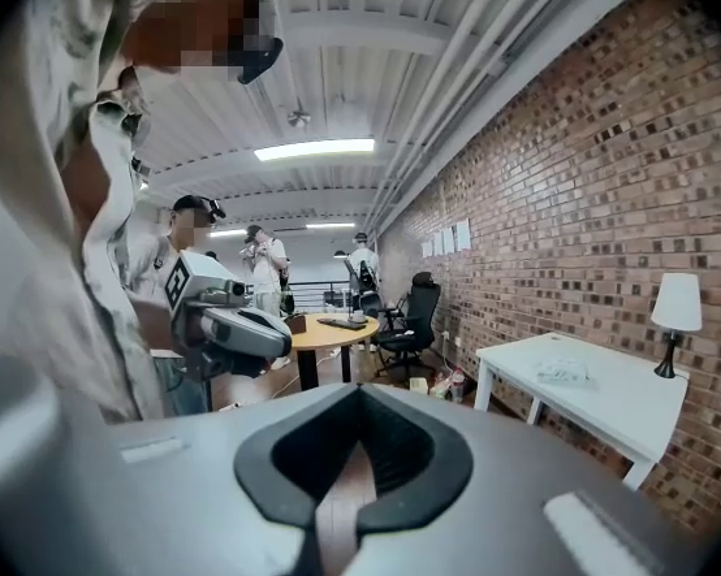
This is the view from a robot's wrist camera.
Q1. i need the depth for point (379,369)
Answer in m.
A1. Somewhere near 2.017 m.

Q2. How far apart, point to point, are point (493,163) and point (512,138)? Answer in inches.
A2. 10.0 in

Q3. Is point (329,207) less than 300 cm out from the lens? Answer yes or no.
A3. no

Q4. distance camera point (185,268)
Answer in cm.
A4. Estimated at 17.9 cm.

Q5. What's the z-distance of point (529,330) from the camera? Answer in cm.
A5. I'd estimate 104.9 cm.

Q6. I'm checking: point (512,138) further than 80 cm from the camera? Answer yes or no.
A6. yes

